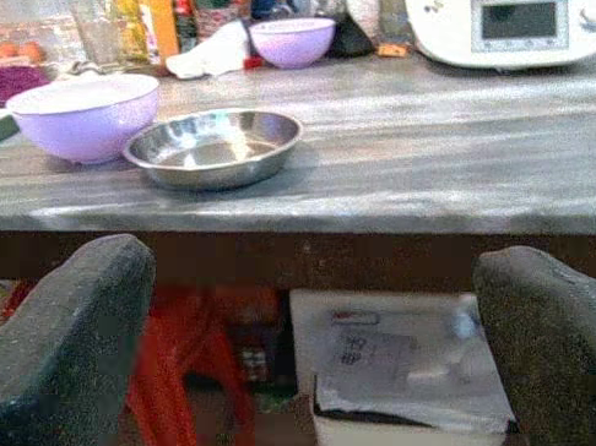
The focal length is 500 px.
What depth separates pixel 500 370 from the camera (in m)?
0.094

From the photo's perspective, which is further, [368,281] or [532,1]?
[532,1]

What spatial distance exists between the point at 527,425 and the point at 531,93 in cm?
60.2

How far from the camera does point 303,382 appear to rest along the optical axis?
3.648ft

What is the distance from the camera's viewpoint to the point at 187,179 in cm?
40.2

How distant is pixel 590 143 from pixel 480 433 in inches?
20.65

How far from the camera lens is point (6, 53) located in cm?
89.9

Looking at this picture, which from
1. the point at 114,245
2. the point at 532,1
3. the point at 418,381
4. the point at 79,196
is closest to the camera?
the point at 114,245

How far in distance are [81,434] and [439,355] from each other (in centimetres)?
85.9

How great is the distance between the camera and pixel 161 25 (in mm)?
825

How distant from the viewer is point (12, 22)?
0.957 meters

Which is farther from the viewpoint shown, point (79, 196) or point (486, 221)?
point (79, 196)

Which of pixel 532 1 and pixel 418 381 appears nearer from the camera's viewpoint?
pixel 532 1

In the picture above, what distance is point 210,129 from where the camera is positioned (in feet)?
1.634

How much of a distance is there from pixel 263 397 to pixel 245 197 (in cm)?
84.2

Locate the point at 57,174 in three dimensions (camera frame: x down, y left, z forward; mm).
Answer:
(-48, 237, 479)

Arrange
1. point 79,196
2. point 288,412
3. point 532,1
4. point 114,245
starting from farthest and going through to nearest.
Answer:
point 288,412, point 532,1, point 79,196, point 114,245

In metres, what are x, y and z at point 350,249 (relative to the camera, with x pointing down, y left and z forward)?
(0.021, -0.040, 0.389)

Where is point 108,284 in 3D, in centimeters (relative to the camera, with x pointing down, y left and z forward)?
(1.0, 3.0, 7.7)

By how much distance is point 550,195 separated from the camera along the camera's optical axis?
0.377 meters

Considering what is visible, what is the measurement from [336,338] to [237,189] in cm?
55.9

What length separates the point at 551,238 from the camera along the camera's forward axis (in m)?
0.362

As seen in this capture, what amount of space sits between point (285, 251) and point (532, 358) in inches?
12.62
